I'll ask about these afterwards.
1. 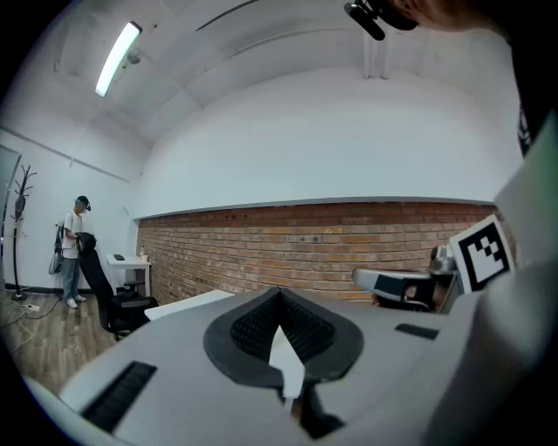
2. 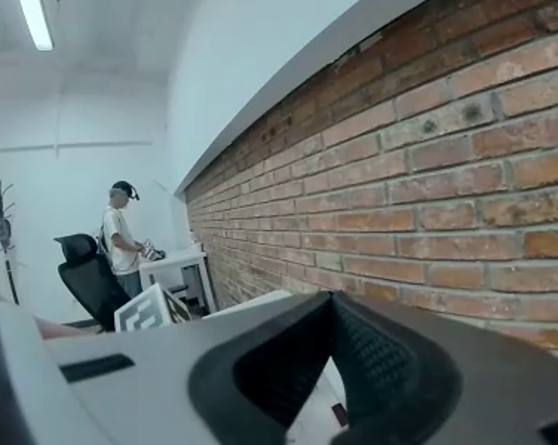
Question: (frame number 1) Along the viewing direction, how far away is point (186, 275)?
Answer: 114 cm

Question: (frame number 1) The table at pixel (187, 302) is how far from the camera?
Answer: 69 cm

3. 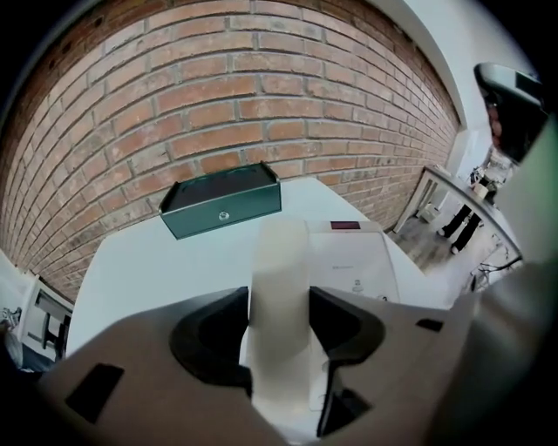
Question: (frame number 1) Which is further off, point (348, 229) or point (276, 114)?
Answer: Point (276, 114)

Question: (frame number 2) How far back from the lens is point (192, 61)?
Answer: 138 cm

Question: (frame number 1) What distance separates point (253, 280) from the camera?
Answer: 91 cm

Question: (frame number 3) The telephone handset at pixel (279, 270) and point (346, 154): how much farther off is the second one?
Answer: 34 cm

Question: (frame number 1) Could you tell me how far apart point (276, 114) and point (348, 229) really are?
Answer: 113 cm

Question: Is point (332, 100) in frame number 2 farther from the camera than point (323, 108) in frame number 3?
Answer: Yes

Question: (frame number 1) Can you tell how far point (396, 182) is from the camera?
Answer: 61 cm

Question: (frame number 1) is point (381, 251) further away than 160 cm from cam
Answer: No

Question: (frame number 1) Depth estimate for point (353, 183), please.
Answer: 69 cm

